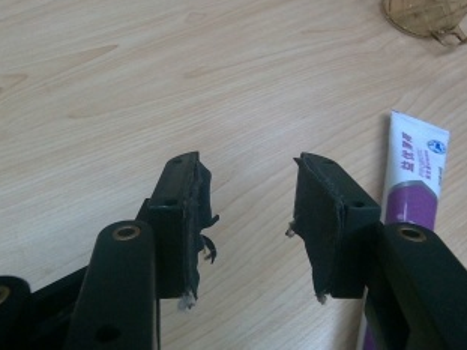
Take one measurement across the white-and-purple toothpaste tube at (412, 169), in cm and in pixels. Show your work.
Actual size ≈ 3.7 cm
Edge pixels: (387, 166), (442, 174)
Apparent size = √((442 - 387)² + (174 - 166)²) = 56 px
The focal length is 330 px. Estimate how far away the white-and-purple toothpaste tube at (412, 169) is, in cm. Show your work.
Distance from the camera = focal length · actual size / apparent size = 330 · 3.7 / 56 = 21.8 cm
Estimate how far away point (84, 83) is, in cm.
24.7
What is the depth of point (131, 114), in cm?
23.8
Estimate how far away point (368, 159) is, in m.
0.238
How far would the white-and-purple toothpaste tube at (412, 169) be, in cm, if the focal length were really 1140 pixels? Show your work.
Distance from the camera = focal length · actual size / apparent size = 1140 · 3.7 / 56 = 75.3 cm
